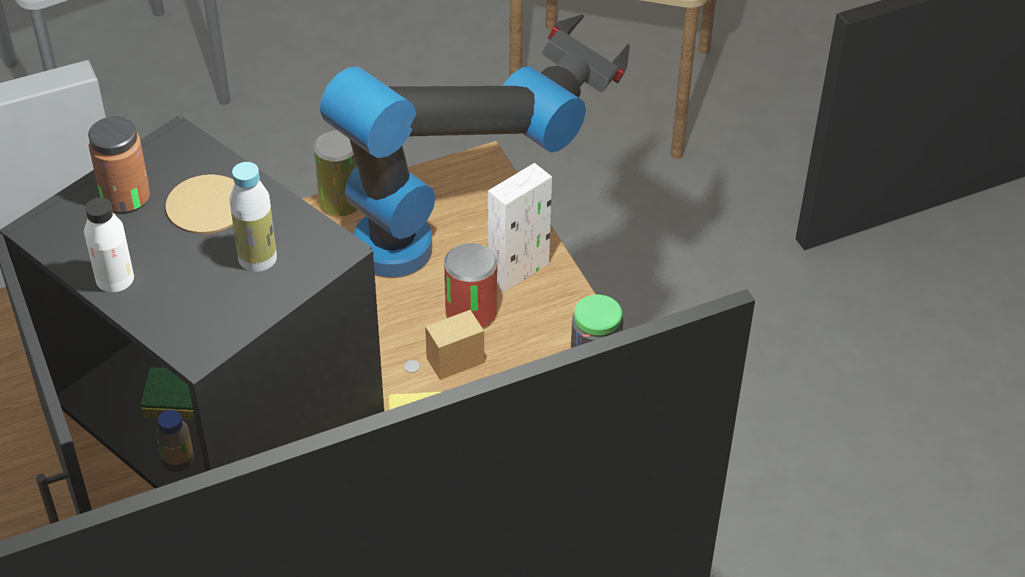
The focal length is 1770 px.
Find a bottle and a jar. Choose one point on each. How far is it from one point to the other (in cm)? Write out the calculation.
Bottle: pixel (107, 247), depth ≈ 205.5 cm
Jar: pixel (118, 163), depth ≈ 213.6 cm
Difference across the image ≈ 10.3 cm
Depth difference = 213.6 - 205.5 = 8.1 cm
Distance = √(difference across the image² + depth difference²) = √(10.3² + 8.1²) = 13.1 cm
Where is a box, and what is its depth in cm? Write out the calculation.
Location: (455, 344)
Edges: (426, 355), (483, 334)
Size in the image = √((483 - 426)² + (355 - 334)²) = 61 px
Real size ≈ 8.6 cm
Distance = focal length · real size / size in the image = 1770 · 8.6 / 61 = 249.5 cm
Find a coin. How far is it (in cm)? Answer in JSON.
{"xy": [411, 366], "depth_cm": 246.5}
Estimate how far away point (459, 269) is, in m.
2.443
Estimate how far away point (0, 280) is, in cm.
373.9
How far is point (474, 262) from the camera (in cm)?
245.3
